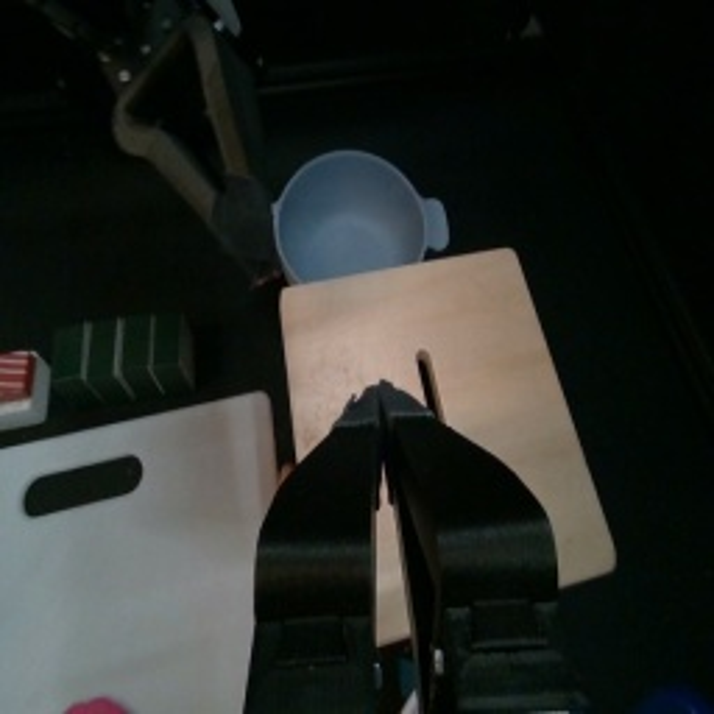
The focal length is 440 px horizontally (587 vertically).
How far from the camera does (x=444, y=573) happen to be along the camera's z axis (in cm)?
7.2

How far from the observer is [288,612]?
0.234ft

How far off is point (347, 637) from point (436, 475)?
0.03 m

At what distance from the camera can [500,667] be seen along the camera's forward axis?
0.216 ft

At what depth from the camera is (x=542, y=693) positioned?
0.208ft

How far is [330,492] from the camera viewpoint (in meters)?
0.08

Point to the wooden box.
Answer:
(472, 363)

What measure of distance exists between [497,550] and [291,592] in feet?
0.11

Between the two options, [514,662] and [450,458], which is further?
[450,458]

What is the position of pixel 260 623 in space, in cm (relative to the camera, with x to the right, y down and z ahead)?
(-1.6, 3.3, 7.2)

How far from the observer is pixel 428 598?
0.341 ft

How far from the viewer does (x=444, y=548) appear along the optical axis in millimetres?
73

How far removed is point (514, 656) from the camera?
0.07 m

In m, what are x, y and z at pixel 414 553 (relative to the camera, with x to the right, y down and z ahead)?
(0.015, 0.037, 0.110)
